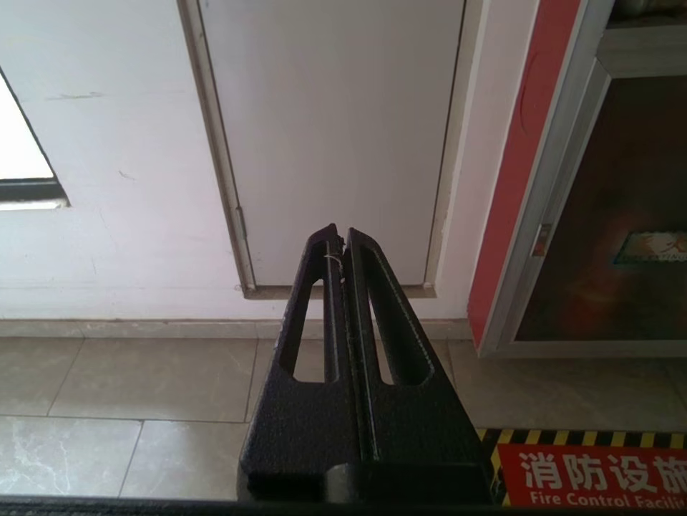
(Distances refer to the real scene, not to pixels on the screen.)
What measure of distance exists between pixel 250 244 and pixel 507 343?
0.732 meters

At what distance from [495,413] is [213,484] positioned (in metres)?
0.784

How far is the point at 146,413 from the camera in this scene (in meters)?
1.310

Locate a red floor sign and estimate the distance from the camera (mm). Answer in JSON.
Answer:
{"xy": [621, 476], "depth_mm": 1206}

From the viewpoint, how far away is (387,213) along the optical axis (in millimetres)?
1231

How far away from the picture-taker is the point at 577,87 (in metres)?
0.793

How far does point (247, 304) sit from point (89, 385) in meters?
0.552

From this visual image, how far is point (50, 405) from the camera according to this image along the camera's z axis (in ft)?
4.318

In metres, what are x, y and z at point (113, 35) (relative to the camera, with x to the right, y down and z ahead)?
(-0.457, -0.441, 0.883)

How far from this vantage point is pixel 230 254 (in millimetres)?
1275

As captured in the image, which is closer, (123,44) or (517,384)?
(123,44)

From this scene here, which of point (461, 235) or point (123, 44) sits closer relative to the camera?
point (123, 44)

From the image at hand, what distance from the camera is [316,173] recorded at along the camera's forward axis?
1.144 metres

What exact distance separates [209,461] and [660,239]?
1186 mm

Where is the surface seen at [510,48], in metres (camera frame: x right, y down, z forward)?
(0.316, -0.402, 0.928)

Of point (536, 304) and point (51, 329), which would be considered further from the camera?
point (51, 329)

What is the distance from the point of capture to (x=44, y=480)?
1.168 metres

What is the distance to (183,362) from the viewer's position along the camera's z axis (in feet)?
4.691
